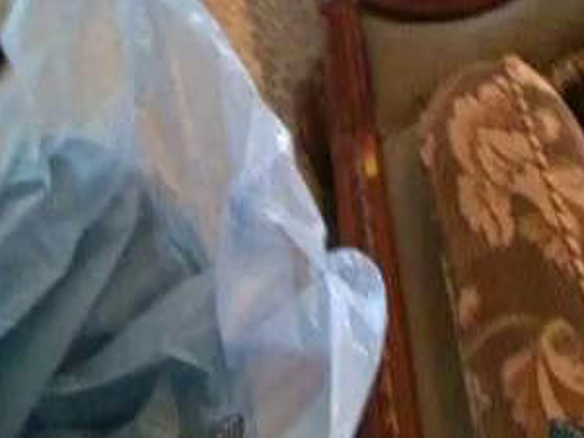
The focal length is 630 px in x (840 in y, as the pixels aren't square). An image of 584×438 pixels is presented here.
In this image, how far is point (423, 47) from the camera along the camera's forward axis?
1.05 m

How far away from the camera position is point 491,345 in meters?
0.73

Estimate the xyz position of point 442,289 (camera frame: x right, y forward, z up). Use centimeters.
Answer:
(21.2, 87.0, -7.4)

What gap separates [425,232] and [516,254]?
0.619 feet

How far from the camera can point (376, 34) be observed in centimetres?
111.8

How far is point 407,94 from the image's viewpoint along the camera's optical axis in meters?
1.04

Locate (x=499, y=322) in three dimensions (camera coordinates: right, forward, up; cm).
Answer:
(24.7, 73.0, -9.2)

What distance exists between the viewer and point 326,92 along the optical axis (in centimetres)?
113.1

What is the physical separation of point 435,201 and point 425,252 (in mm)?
83

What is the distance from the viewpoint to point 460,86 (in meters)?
0.88

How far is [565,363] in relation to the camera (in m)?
0.68

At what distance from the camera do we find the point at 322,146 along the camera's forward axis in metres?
1.12

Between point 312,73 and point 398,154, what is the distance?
0.927 ft

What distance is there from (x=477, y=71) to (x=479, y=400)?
0.36m

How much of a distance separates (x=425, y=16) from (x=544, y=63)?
0.22m

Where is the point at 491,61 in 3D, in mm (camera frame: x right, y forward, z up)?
(287, 885, 169)

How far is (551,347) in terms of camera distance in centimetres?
69.2

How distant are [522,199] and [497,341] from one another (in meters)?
0.14
